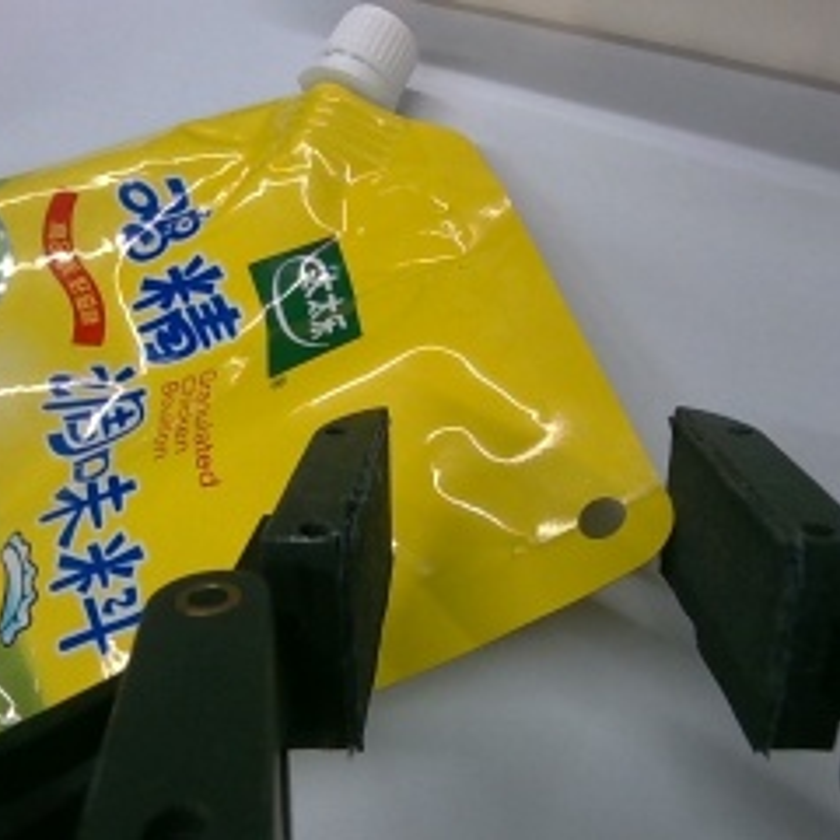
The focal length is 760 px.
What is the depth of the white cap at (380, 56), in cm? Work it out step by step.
True size ≈ 2.0 cm
Opposite edges: (329, 43), (413, 65)
Apparent size = √((413 − 329)² + (65 − 43)²) = 87 px
Depth = focal length × true size / apparent size = 760 × 2.0 / 87 = 17.5 cm
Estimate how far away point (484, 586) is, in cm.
11.5
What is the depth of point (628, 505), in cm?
9.7
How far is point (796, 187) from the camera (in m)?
0.149
